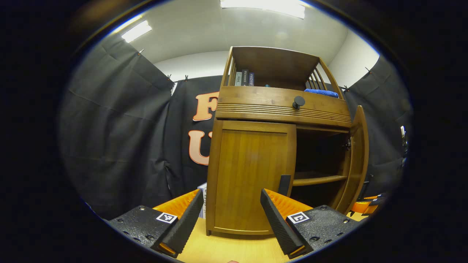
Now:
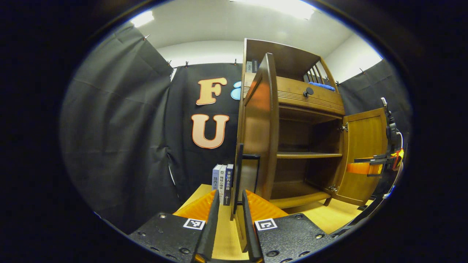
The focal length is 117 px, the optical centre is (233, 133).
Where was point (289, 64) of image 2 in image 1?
[289, 70]
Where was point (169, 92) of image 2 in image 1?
[169, 108]
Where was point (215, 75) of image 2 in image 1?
[214, 88]
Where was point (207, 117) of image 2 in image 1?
[202, 133]
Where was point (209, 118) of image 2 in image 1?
[204, 134]
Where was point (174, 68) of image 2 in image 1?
[175, 82]
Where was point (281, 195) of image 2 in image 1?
hidden
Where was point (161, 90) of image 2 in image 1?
[161, 105]
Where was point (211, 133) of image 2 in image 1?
[206, 150]
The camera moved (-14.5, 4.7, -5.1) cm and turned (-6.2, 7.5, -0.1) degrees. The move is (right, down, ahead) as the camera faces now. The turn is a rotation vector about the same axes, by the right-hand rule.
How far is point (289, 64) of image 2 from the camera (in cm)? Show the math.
Same point in image 1: (289, 70)
Lens distortion: too large to triangulate
Depth by eye ≈ 70.2 cm
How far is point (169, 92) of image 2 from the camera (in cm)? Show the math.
Same point in image 1: (169, 108)
Lens distortion: too large to triangulate
Depth by eye ≈ 94.5 cm
